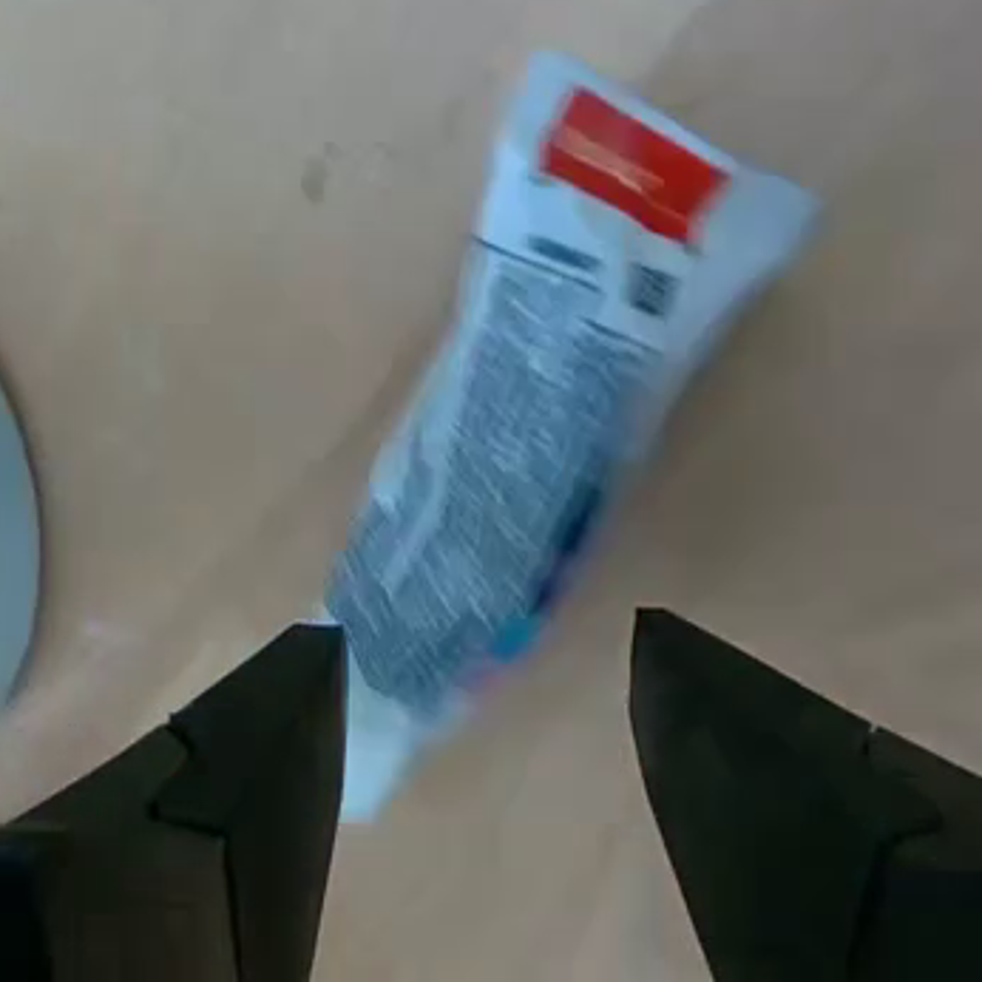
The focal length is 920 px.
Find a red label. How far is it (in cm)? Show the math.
Pixel: (608, 154)
Edge pixels: (558, 126), (702, 211)
Size in pixels = sqrt((702 - 558)^2 + (211 - 126)^2) = 167 px
Physical size: about 1.7 cm
Depth = focal length * physical size / size in pixels = 920 * 1.7 / 167 = 9.4 cm
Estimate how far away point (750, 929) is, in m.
0.076
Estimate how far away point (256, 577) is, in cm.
14.9
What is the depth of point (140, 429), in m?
0.149
